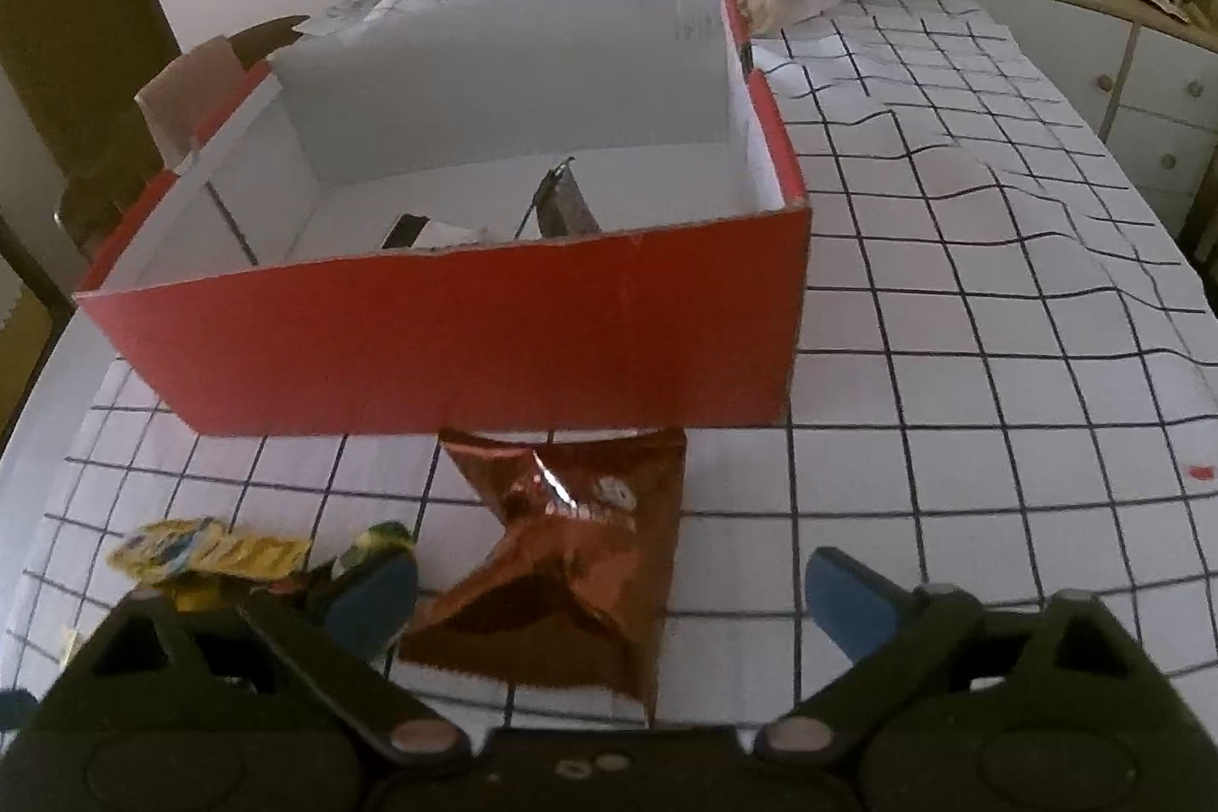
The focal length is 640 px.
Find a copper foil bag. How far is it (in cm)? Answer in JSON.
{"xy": [564, 604], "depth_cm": 17.1}
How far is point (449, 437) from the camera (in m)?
0.210
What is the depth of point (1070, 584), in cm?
18.8
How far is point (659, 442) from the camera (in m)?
0.233
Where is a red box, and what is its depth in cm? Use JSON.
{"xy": [668, 319], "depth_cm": 18.9}
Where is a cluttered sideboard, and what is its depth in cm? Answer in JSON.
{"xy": [1070, 37], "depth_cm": 54.3}
